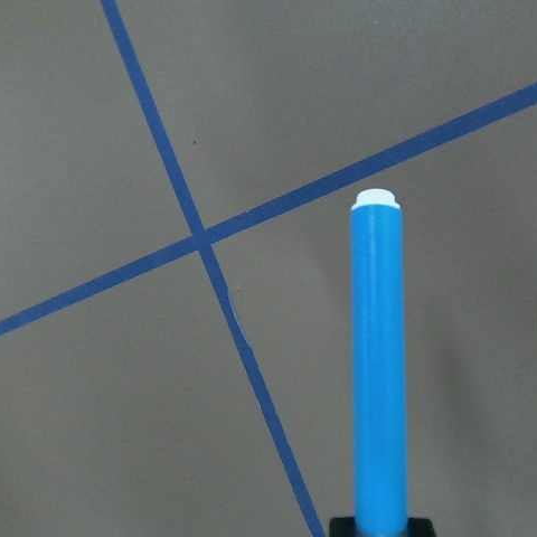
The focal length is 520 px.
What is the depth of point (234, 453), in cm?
34.5
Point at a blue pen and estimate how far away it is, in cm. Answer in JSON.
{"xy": [376, 220], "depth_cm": 15.0}
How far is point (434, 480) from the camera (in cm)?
31.1
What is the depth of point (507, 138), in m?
0.275
